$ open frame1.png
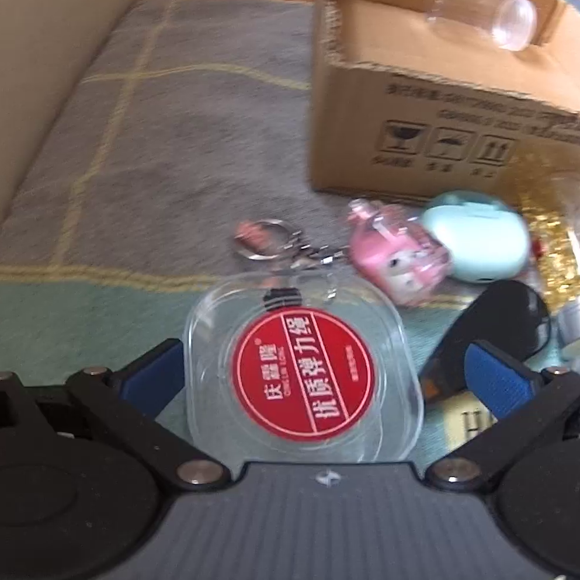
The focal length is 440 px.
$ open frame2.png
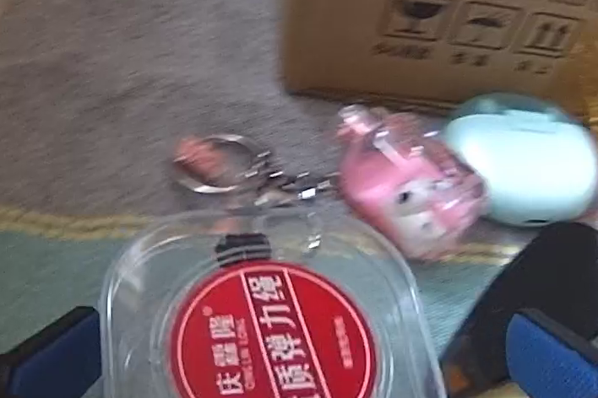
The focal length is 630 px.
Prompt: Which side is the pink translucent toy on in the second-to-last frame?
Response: right

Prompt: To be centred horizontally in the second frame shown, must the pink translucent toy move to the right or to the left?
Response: left

